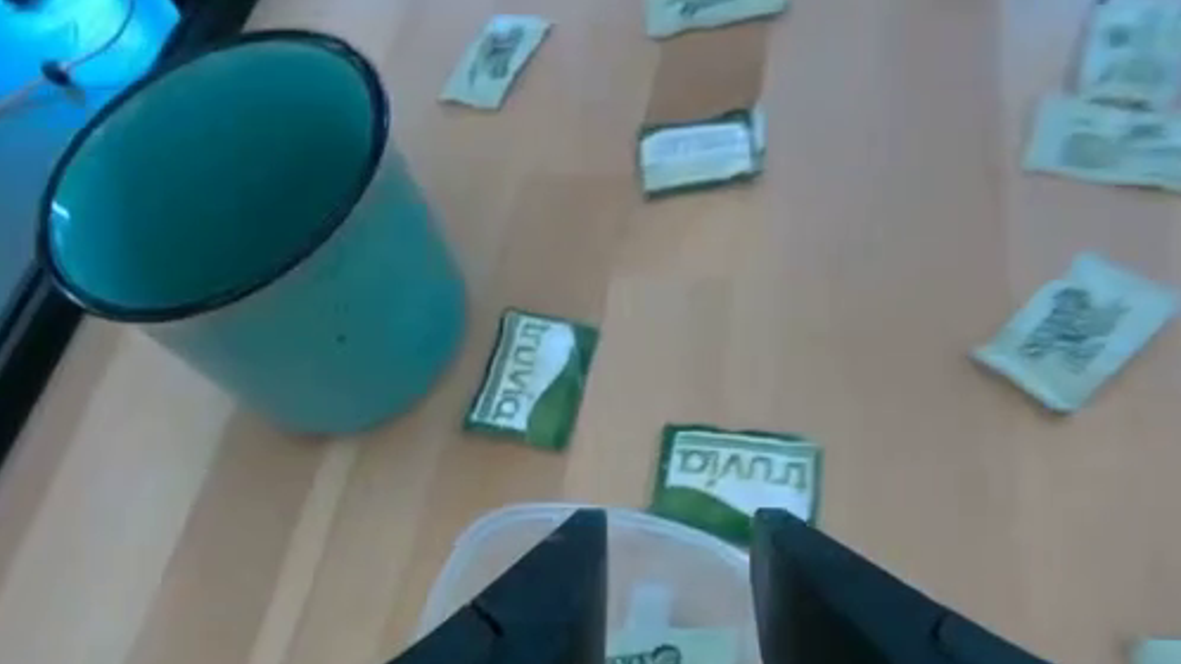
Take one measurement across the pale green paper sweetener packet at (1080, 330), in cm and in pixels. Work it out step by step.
Real size: about 3.5 cm
Opposite edges: (1042, 290), (1118, 371)
Size in the image = sqrt((1118 - 1042)^2 + (371 - 290)^2) = 111 px
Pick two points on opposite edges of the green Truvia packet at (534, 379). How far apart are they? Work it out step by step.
Real size: about 3.7 cm
Opposite edges: (487, 366), (581, 392)
Size in the image = sqrt((581 - 487)^2 + (392 - 366)^2) = 98 px
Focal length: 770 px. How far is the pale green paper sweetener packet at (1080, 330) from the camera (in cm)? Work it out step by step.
Distance from the camera = focal length * real size / size in the image = 770 * 3.5 / 111 = 24.3 cm
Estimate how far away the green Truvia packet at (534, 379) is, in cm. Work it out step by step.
Distance from the camera = focal length * real size / size in the image = 770 * 3.7 / 98 = 29.1 cm
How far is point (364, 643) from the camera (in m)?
0.248
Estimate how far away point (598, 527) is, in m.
0.097
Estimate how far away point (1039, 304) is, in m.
0.252
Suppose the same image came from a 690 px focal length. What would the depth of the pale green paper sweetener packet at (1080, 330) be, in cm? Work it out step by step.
Distance from the camera = focal length * real size / size in the image = 690 * 3.5 / 111 = 21.8 cm
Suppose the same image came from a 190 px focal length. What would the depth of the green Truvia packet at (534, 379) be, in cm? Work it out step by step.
Distance from the camera = focal length * real size / size in the image = 190 * 3.7 / 98 = 7.2 cm
